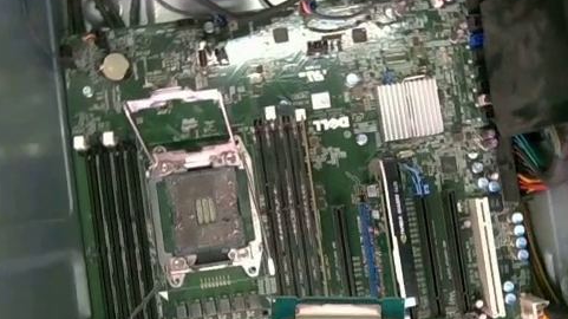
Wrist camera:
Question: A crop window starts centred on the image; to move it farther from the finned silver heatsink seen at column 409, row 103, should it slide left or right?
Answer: Left.

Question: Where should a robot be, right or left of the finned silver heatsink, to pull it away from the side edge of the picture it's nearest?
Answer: Left.

